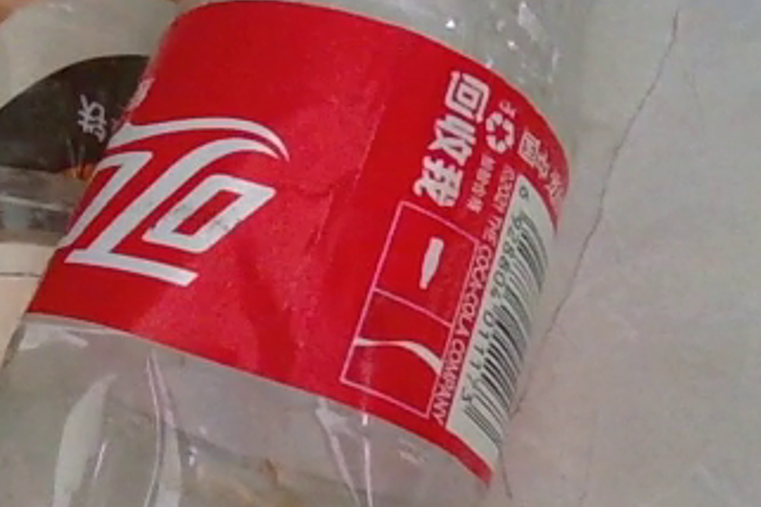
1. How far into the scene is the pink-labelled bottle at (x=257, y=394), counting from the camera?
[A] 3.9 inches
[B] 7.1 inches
A
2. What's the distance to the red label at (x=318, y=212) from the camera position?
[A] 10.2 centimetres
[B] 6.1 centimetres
A
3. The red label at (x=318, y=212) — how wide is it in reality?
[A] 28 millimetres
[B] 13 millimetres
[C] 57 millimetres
C
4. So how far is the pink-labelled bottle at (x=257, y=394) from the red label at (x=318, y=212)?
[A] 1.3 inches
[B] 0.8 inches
B
